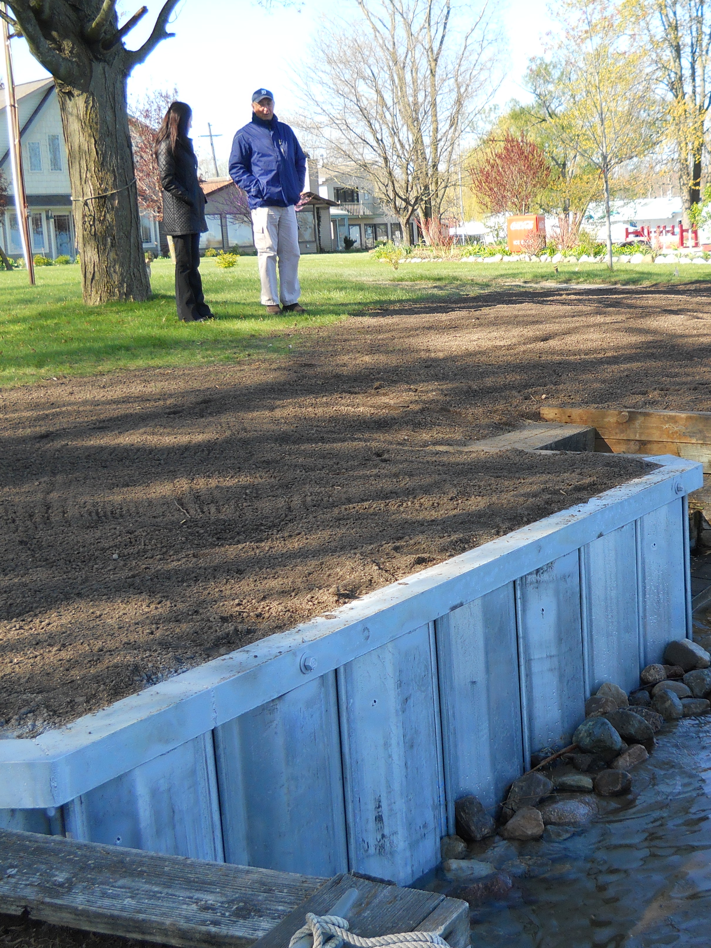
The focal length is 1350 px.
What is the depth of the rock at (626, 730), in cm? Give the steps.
Endpoints: (615, 709), (651, 747)
Real size ≈ 17.5 cm
Size in the image = sqrt((651 - 615)^2 + (747 - 709)^2) = 52 px
Distance = focal length * real size / size in the image = 1350 * 17.5 / 52 = 454.3 cm
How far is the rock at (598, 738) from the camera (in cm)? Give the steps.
Endpoints: (583, 722), (614, 756)
Real size ≈ 16.0 cm
Size in the image = sqrt((614 - 583)^2 + (756 - 722)^2) = 46 px
Distance = focal length * real size / size in the image = 1350 * 16.0 / 46 = 469.6 cm
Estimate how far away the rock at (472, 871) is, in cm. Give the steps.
Endpoints: (442, 870), (495, 870)
Real size ≈ 14.7 cm
Size in the image = 495 - 442 = 53 px
Distance = focal length * real size / size in the image = 1350 * 14.7 / 53 = 374.4 cm
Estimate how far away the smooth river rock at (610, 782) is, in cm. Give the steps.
Endpoints: (593, 782), (631, 782)
Real size ≈ 11.9 cm
Size in the image = 631 - 593 = 38 px
Distance = focal length * real size / size in the image = 1350 * 11.9 / 38 = 422.8 cm
